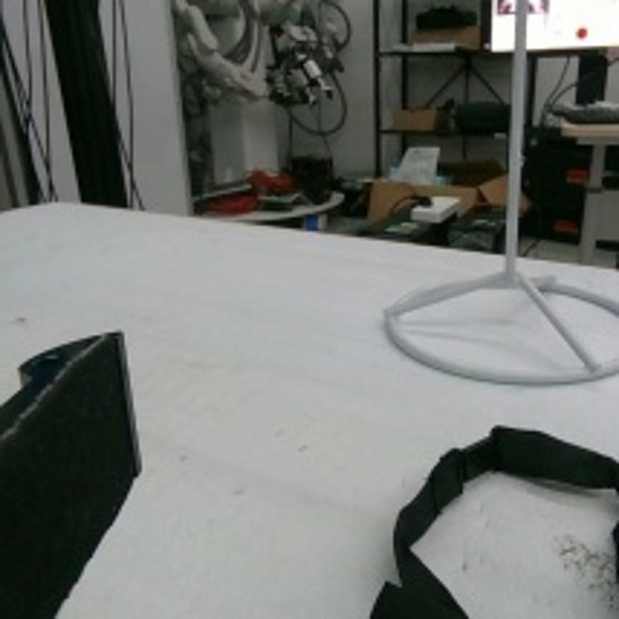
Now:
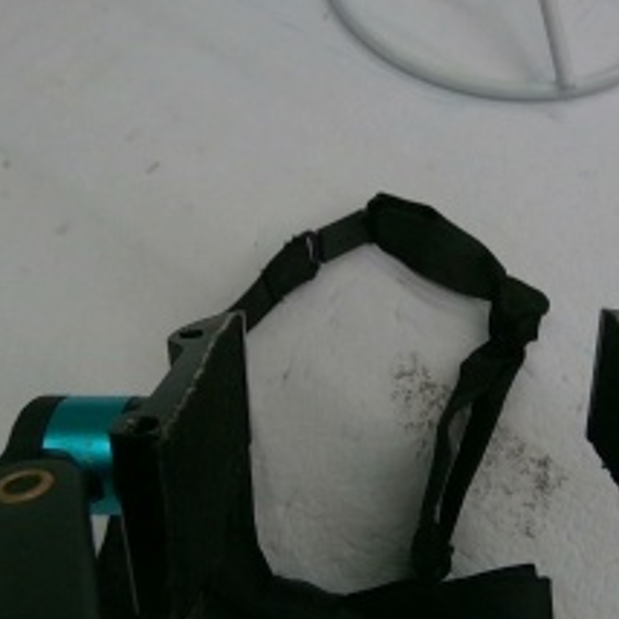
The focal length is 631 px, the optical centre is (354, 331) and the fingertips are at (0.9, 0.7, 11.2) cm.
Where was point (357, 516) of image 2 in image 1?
out of view
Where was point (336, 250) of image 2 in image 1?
[474, 471]
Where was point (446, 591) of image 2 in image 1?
out of view
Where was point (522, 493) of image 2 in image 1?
out of view
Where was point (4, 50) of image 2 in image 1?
[168, 397]
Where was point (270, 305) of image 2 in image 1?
[433, 516]
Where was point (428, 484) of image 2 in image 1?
out of view
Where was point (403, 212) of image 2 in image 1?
[518, 436]
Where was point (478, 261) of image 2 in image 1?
[590, 460]
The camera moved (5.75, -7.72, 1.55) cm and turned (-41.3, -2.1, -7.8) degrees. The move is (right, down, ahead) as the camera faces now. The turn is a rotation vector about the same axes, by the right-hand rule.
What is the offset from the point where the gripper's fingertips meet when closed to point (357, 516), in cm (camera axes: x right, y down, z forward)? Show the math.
In image 1: out of view, so can't triangulate
Estimated depth ≈ 15.3 cm
Right of the camera = (x − centre x) × depth / focal length = (357 − 354) × 15.3 / 631 = 0.1 cm
Down from the camera = (y − centre y) × depth / focal length = (516 − 331) × 15.3 / 631 = 4.5 cm
Offset = (right, down, depth) − fingertips = (0.1, 4.5, 15.3) − (0.9, 0.7, 11.2) = (-0.8, 3.8, 4.1) cm
Between the fingers? no
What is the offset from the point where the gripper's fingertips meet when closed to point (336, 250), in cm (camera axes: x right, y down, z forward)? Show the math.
In image 1: (474, 471)
Lens distortion: small
With the camera's turn undone = (474, 471) rotated by (41.3, 2.1, 7.8) degrees = (525, 5)
Parallax in y = 5 − 250 = -245 px
Pixels from centre = 5 − 331 = -326 px
Depth = (focal length × move down − pixels from centre × move ahead) / parallax = (631 × (-7.72) − (-326) × 1.55) / (-245) = (-4871.32 − (-505.3)) / (-245) = -4366.02 / (-245) = 17.8 cm
Right of the camera = (x − centre x) × depth / focal length = (336 − 354) × 17.8 / 631 = -0.5 cm
Down from the camera = (y − centre y) × depth / focal length = (250 − 331) × 17.8 / 631 = -2.3 cm
Offset = (right, down, depth) − fingertips = (-0.5, -2.3, 17.8) − (0.9, 0.7, 11.2) = (-1.4, -3.0, 6.6) cm
Between the fingers? no
